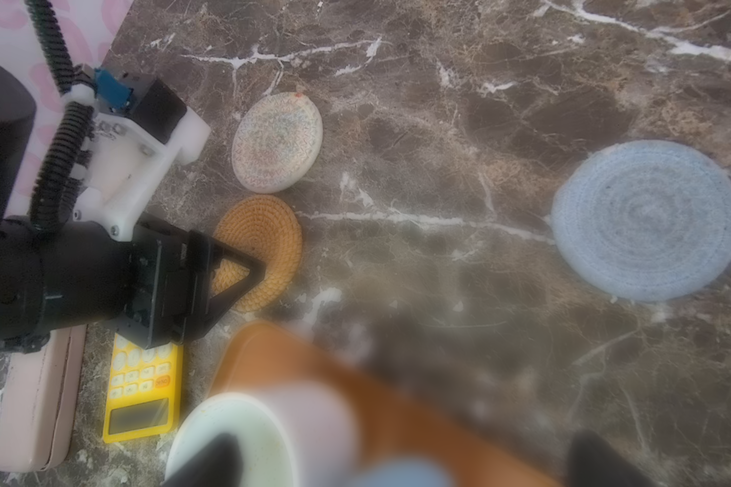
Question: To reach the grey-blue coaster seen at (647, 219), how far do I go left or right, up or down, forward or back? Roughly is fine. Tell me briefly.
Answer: Looks like 7 in to the right, 0 in up and 6 in forward.

